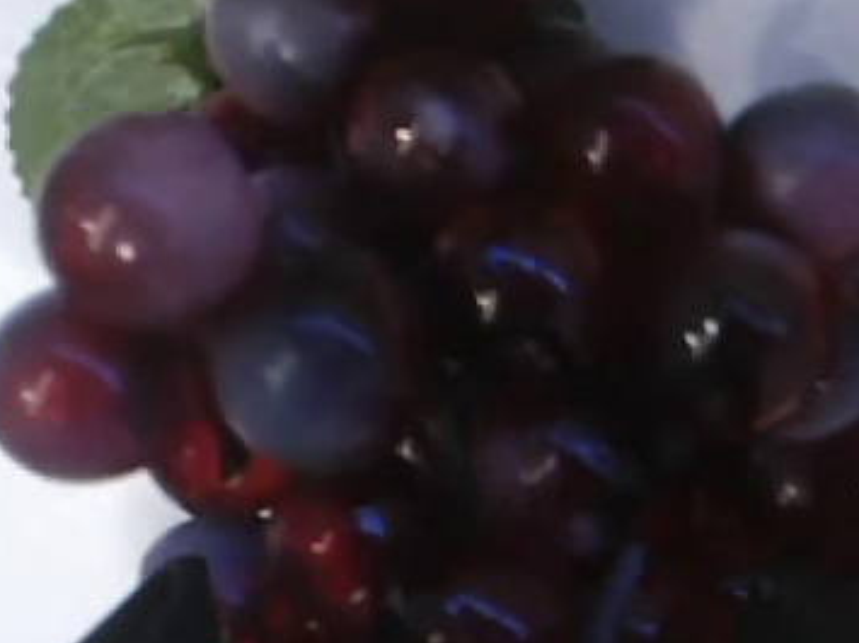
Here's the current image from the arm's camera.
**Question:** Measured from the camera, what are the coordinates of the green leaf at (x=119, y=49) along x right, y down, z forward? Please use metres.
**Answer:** -0.046, -0.036, 0.152

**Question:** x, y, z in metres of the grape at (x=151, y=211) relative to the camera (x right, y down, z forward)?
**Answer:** -0.026, -0.010, 0.095

